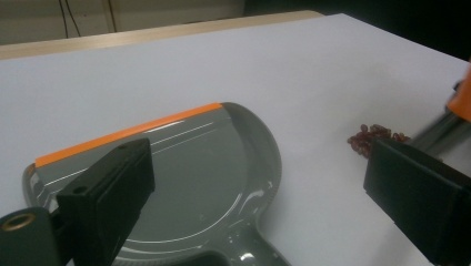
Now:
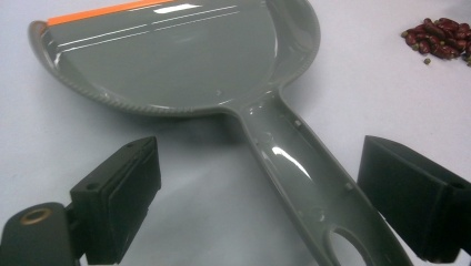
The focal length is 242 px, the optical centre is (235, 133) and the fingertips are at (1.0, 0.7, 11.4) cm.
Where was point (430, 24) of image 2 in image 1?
[368, 133]
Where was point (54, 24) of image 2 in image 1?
[42, 166]
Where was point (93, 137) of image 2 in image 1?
out of view
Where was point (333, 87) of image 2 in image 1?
[298, 198]
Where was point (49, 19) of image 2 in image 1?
[36, 160]
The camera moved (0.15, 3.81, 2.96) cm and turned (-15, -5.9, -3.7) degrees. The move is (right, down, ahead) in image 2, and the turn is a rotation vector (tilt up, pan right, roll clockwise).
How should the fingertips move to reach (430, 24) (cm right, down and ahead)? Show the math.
Match in image 1: (368, 133)
Lens distortion: small
Without the rotation = (368, 133) rotated by (15, 5.9, 3.7) degrees = (409, 76)
Disparity in y = 76 - 24 = 52 px
Pixels from centre = 76 - 133 = -57 px
Depth = (focal length * move down - pixels from centre * move ahead) / disparity = (242 * 3.81 - (-57) * 2.96) / 52 = (922.02 - (-168.72)) / 52 = 1090.74 / 52 = 21.0 cm
Right of the camera: about 17.1 cm
Down from the camera: about -9.5 cm
From the fingertips = (right, down, depth) - fingertips = (17.1, -9.5, 21.0) - (1.0, 0.7, 11.4) = (16.1, -10.2, 9.6) cm
If I closed now, would that point be between the fingertips? no
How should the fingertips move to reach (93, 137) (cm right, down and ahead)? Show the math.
Match in image 1: out of view, so can't triangulate
Depth by eye: about 13.7 cm
Right of the camera = (x - centre x) * depth / focal length = (93 - 235) * 13.7 / 242 = -8.0 cm
Down from the camera = (y - centre y) * depth / focal length = (137 - 133) * 13.7 / 242 = 0.2 cm
From the fingertips = (right, down, depth) - fingertips = (-8.0, 0.2, 13.7) - (1.0, 0.7, 11.4) = (-9.0, -0.5, 2.3) cm
If I closed now, would that point be between the fingertips? no
